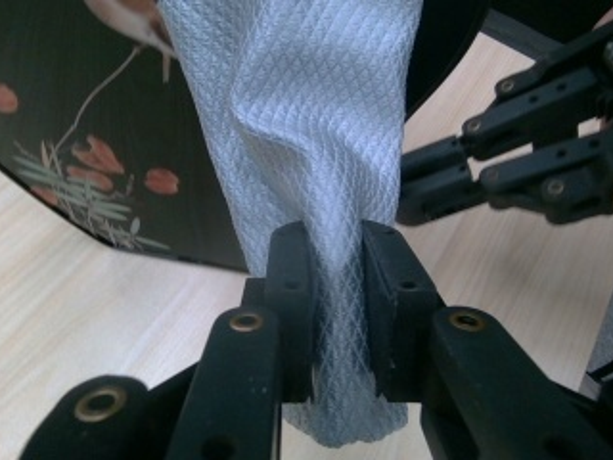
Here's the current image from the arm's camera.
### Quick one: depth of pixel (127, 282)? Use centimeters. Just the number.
24.6

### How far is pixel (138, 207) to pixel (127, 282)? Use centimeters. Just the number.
6.5

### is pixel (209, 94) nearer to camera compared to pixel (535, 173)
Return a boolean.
True

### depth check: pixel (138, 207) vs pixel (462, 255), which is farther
pixel (462, 255)

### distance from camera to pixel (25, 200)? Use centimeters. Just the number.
25.8

